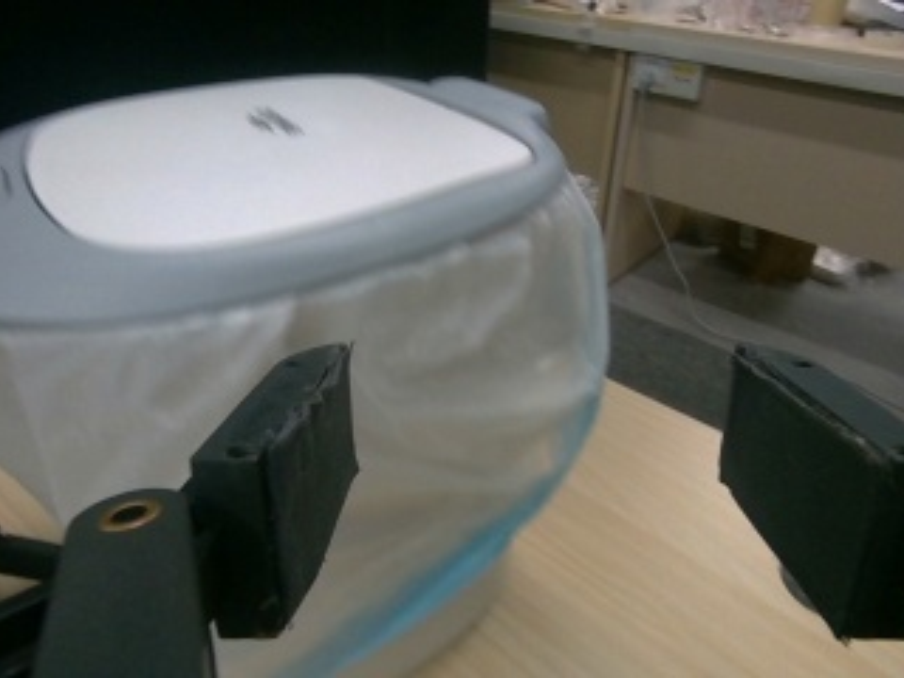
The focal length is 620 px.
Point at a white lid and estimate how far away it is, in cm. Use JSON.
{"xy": [238, 162], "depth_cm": 20.2}
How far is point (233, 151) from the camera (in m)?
0.210
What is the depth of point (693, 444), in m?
0.451
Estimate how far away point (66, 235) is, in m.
0.161
